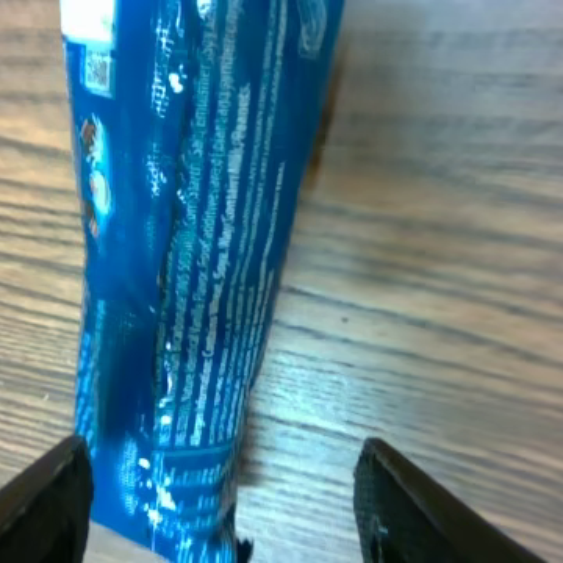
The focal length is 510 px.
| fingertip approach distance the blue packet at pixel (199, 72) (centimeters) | 1 |
